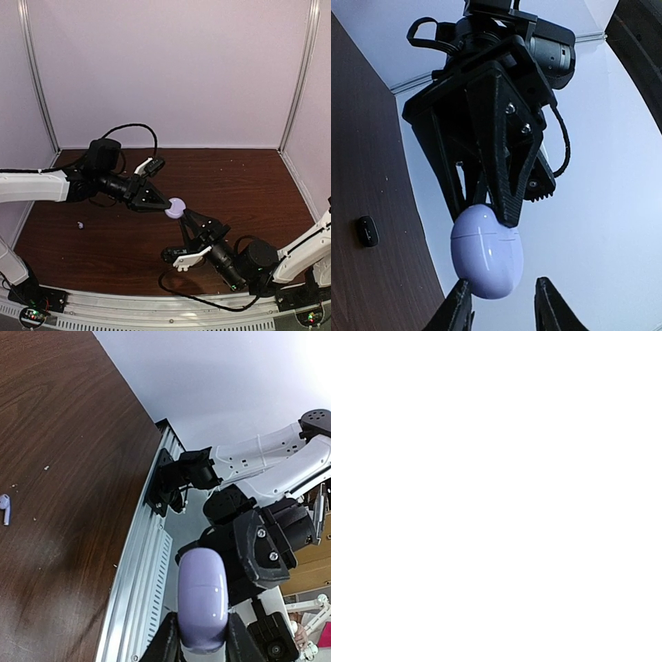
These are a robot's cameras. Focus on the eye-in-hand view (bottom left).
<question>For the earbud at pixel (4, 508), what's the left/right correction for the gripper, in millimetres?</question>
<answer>left 224</answer>
